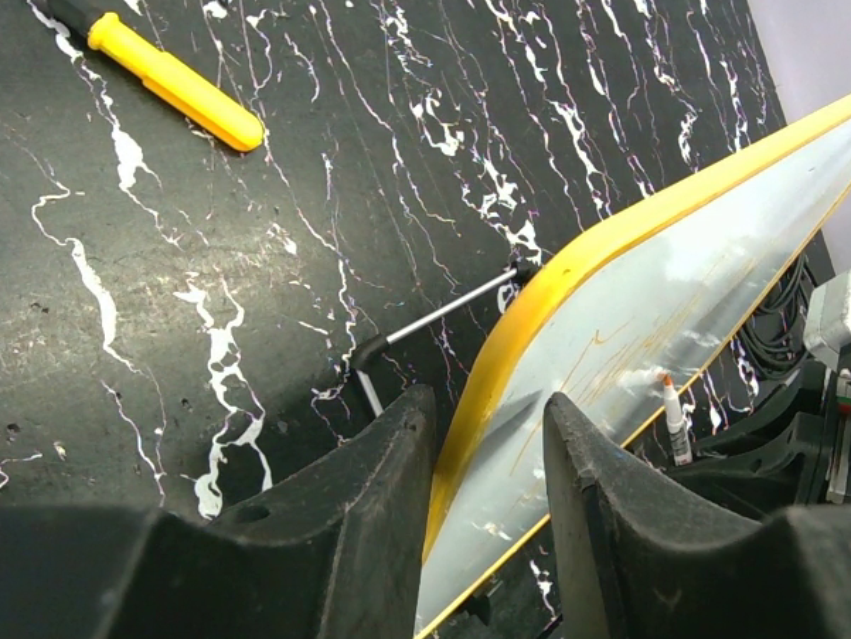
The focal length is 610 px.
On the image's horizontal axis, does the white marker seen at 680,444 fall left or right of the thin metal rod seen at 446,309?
right
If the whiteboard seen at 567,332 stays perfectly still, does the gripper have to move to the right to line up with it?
yep
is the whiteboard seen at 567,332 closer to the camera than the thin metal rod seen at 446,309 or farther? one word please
closer
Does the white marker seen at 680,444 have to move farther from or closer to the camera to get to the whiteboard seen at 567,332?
closer
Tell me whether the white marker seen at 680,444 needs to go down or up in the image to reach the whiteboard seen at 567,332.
up
